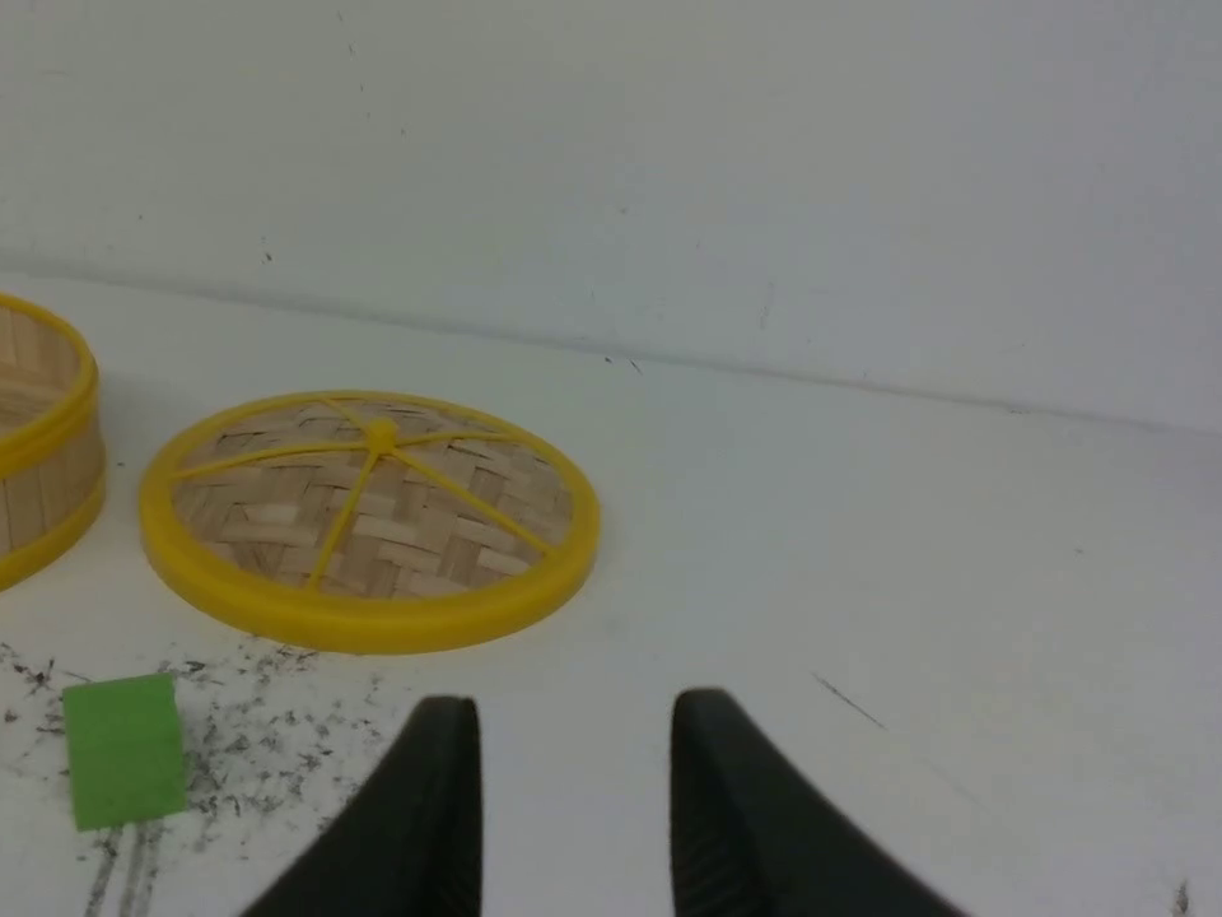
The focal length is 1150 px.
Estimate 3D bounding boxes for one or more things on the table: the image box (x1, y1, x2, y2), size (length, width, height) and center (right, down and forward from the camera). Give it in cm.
1. green block: [62, 674, 186, 830]; [3.4, 3.2, 3.5]; [-16.4, 10.2, 37.8] cm

